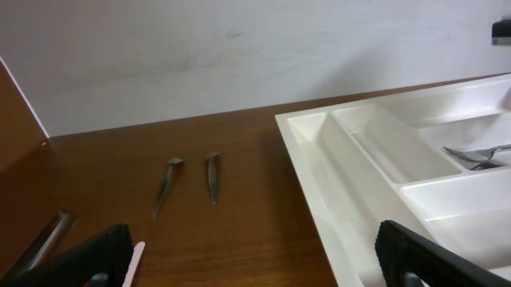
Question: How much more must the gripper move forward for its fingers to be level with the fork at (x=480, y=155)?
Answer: 9.6 in

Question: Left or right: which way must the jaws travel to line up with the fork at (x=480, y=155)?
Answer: Right

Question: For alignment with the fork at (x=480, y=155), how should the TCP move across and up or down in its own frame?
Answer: Right: 12.3 in, then down: 3.9 in

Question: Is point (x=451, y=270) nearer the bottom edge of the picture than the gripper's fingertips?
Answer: Yes

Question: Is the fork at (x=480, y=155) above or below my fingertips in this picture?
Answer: Above

